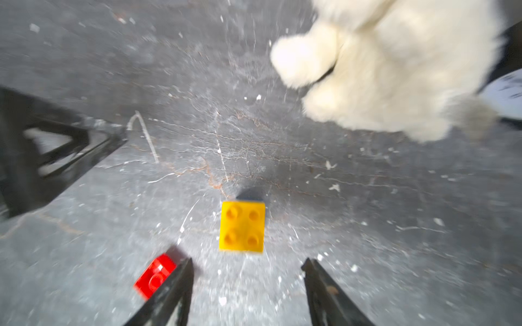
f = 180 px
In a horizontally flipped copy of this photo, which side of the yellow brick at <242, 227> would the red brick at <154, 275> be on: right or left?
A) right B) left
A
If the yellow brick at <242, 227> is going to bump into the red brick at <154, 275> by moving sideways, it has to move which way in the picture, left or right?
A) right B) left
B
